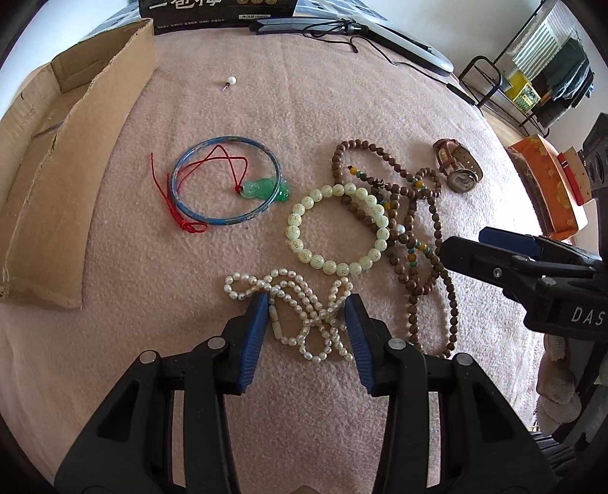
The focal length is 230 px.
Does the point at (298, 230) lie farther from the camera than the point at (426, 147)? (Y/N)
Answer: N
What is the Euclidean distance between the point at (426, 147) and the point at (195, 68)? Answer in a sentence.
Answer: Between the point at (426, 147) and the point at (195, 68), the distance is 25 centimeters.
Need the camera-distance difference: the point at (195, 68) minus the point at (257, 239). Answer in a sentence.
Answer: The front-to-back separation from the point at (257, 239) back to the point at (195, 68) is 4 centimeters.
The point at (447, 148) to the point at (346, 392), how far? Answer in a sentence.
Answer: The straight-line distance between the point at (447, 148) and the point at (346, 392) is 22 centimeters.
How far into the scene is the point at (377, 182), counting from the camera? Answer in a sentence.
Answer: Measured from the camera, the point at (377, 182) is 15 centimeters away.
